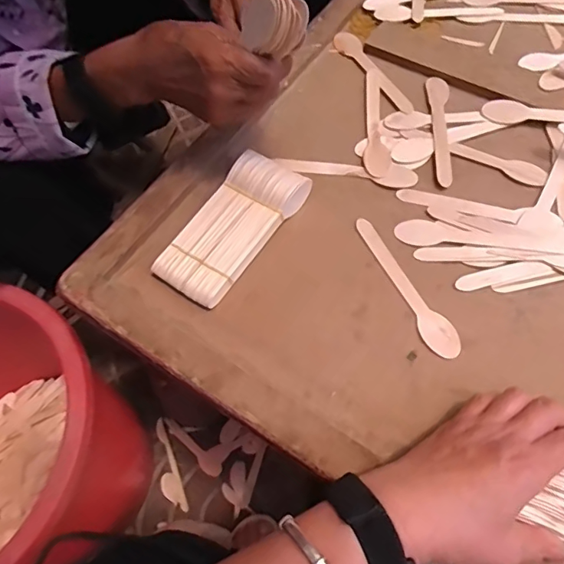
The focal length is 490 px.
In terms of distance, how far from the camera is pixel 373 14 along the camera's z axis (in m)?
0.623

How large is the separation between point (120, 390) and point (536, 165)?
0.820m

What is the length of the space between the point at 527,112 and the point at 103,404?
77.2 centimetres

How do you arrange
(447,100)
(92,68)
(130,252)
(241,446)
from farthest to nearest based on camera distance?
(241,446)
(447,100)
(130,252)
(92,68)

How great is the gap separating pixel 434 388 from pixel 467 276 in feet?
0.357

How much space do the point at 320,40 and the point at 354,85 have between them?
8.4cm

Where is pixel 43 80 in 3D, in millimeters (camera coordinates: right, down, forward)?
(-204, -173, 440)

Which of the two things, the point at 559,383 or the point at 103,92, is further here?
the point at 103,92

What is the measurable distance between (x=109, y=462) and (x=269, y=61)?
66.8cm

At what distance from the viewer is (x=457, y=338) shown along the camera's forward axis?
1.316 feet

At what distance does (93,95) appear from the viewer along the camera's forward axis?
0.444 metres

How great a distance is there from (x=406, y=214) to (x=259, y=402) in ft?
0.751

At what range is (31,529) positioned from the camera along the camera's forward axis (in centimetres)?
49.0

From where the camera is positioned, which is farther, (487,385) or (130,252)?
(130,252)

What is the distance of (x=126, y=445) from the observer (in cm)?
86.8

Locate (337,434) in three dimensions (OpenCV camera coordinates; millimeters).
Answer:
(43, 115, 363)

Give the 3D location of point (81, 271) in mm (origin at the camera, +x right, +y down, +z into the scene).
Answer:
(-186, -9, 472)

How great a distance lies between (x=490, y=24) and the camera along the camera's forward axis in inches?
23.27

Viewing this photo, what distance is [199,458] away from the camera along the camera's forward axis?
0.841 metres

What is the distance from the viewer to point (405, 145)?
19.99 inches

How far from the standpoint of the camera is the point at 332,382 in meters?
0.397

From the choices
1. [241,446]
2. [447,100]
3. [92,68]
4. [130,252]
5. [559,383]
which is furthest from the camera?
[241,446]

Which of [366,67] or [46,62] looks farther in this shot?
[366,67]
